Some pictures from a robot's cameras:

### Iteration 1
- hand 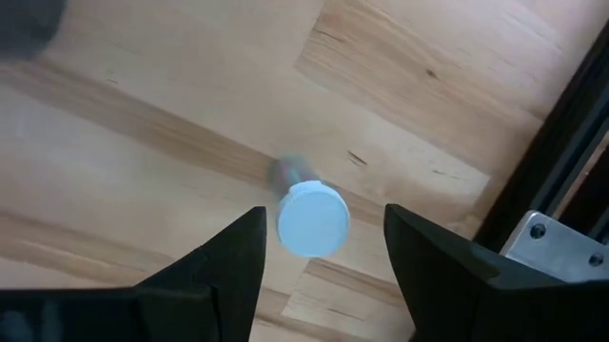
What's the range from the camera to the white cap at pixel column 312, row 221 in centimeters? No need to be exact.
About 11 cm from the camera.

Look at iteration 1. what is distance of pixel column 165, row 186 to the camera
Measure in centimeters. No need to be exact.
It's roughly 16 cm from the lens.


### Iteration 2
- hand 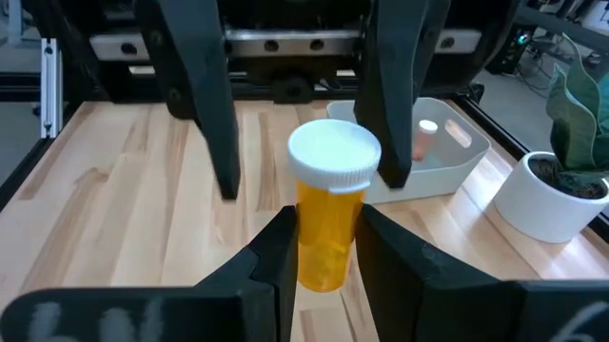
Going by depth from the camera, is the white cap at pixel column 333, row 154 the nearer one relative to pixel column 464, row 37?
yes

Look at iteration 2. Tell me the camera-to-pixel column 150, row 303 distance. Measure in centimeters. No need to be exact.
Around 3 cm.

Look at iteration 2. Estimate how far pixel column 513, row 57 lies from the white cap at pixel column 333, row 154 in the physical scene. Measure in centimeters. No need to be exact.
~378 cm


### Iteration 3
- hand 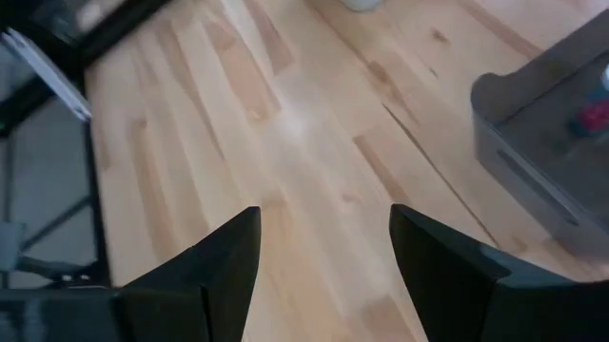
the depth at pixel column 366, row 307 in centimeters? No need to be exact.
25 cm or so.

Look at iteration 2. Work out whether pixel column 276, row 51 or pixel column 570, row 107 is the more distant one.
It's pixel column 570, row 107.

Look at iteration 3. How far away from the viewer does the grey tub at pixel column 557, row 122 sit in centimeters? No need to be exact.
Maybe 24 cm.


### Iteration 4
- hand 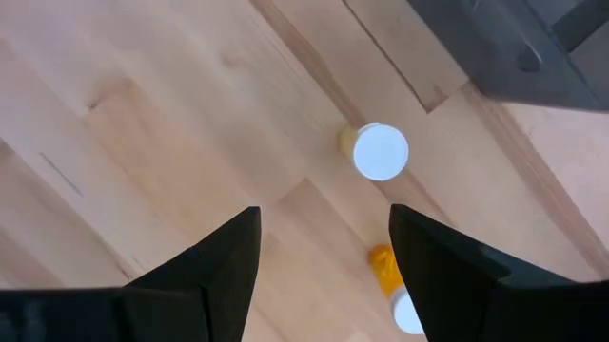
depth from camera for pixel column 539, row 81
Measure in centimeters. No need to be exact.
Roughly 14 cm from the viewpoint.

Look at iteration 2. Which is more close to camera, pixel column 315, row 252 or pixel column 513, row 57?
The nearer one is pixel column 315, row 252.


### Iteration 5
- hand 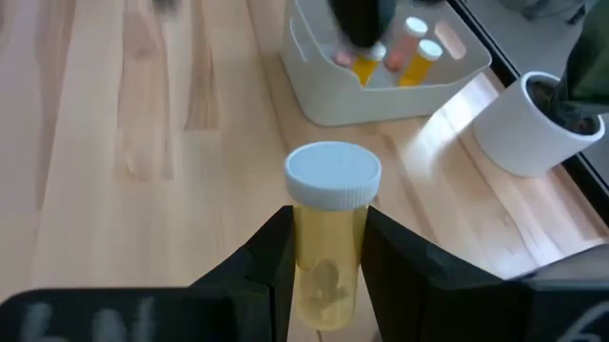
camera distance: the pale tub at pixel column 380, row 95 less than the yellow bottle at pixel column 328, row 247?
no

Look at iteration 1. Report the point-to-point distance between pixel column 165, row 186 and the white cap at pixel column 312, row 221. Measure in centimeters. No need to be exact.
I get 9 cm.


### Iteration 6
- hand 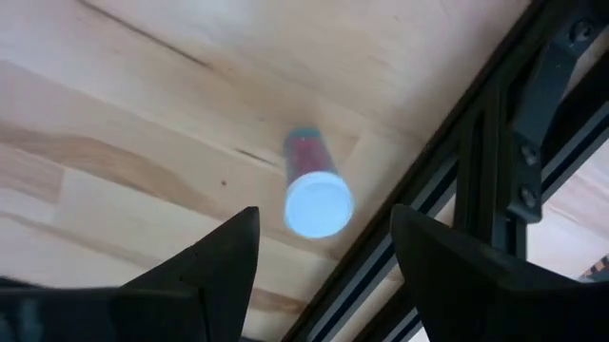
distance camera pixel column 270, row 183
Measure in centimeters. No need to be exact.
Depth: 18 cm.

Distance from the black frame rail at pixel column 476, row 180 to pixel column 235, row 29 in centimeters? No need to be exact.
Approximately 12 cm.

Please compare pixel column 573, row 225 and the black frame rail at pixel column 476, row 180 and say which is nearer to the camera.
The black frame rail at pixel column 476, row 180, it seems.

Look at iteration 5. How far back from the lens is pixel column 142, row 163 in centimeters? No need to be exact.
About 25 cm from the camera.

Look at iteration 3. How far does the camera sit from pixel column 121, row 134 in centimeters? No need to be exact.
Around 45 cm.

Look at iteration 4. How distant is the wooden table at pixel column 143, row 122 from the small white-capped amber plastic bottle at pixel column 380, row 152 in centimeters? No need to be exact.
Estimated: 15 cm.

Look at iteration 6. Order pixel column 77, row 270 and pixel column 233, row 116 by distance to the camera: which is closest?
Looks like pixel column 233, row 116.

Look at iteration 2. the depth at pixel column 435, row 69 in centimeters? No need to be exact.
15 cm from the camera.

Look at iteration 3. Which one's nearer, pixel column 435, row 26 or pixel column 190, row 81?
Pixel column 435, row 26, it seems.

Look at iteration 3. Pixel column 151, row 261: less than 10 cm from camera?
no

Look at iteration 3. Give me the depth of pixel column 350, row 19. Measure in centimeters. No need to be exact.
Roughly 35 cm from the viewpoint.

